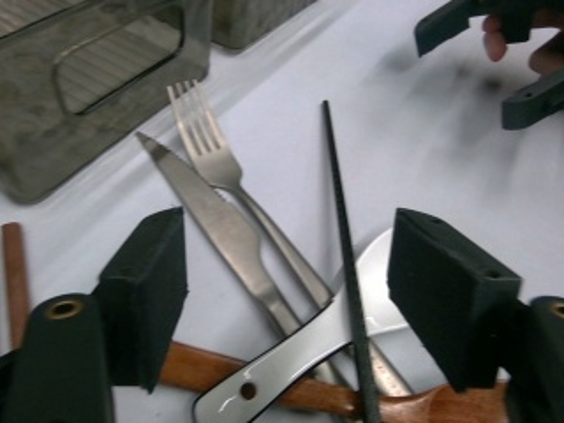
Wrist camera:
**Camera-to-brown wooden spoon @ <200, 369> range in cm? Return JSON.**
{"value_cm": 13.8}

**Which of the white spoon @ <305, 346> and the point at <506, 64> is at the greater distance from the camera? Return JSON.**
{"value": "point at <506, 64>"}

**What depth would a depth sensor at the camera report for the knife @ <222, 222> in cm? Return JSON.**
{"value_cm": 18.4}

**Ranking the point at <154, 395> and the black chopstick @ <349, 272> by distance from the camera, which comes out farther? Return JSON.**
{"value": "black chopstick @ <349, 272>"}

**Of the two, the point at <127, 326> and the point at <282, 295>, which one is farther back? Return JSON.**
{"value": "point at <282, 295>"}

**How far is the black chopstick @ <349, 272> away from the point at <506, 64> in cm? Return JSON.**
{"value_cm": 28.6}

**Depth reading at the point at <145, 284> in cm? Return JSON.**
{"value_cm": 6.6}

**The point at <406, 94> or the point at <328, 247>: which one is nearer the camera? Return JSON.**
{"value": "point at <328, 247>"}

